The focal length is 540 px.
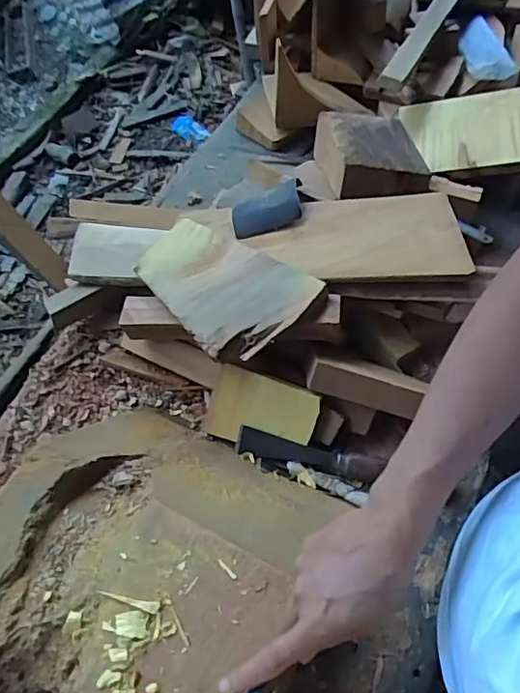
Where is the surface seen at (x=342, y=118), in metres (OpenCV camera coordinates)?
(0.124, -0.341, 0.814)

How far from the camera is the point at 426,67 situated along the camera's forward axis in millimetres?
1072

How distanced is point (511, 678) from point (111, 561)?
335mm

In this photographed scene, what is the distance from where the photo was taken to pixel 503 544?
0.347 meters

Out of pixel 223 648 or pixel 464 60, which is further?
pixel 464 60

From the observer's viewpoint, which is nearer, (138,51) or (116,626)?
(116,626)

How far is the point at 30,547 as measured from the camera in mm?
516

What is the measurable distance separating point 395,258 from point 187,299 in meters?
0.268

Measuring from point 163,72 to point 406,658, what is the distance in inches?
83.06

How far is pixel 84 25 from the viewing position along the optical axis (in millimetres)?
2177

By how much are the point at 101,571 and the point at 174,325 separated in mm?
317

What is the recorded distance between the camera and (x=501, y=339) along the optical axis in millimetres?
363

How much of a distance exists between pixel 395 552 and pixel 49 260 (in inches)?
49.97

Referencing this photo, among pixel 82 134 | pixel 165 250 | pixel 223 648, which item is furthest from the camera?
pixel 82 134

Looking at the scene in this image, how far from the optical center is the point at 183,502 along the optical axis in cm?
53.7

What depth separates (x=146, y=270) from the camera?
2.356 feet

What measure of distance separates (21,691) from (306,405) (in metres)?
0.401

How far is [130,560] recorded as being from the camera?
48.9cm

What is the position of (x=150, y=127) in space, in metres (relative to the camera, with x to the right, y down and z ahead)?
(-0.398, -0.797, 1.974)

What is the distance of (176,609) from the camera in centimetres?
46.3

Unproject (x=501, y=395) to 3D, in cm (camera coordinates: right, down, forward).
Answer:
(16.5, 3.4, 37.1)

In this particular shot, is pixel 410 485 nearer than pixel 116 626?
Yes

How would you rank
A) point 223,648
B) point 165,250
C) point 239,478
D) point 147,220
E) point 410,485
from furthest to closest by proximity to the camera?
1. point 147,220
2. point 165,250
3. point 239,478
4. point 223,648
5. point 410,485
